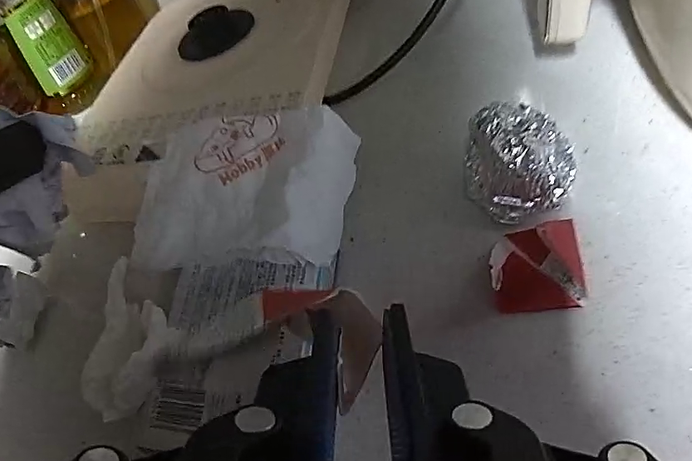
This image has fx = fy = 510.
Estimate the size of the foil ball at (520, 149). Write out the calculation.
True size ~ 5.0 cm
Opposite edges: (520, 104), (520, 222)
Size in the image = 222 - 104 = 118 px
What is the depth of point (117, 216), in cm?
25.8
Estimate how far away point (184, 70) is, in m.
0.316
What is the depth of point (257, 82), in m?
0.282
